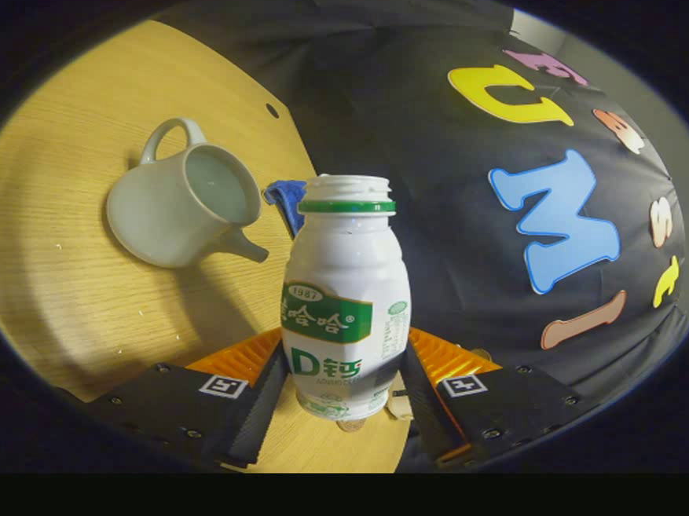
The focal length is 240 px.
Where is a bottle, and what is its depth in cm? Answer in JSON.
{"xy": [346, 290], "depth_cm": 8.5}
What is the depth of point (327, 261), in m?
0.086
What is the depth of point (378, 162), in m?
0.463
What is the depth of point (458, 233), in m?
0.427
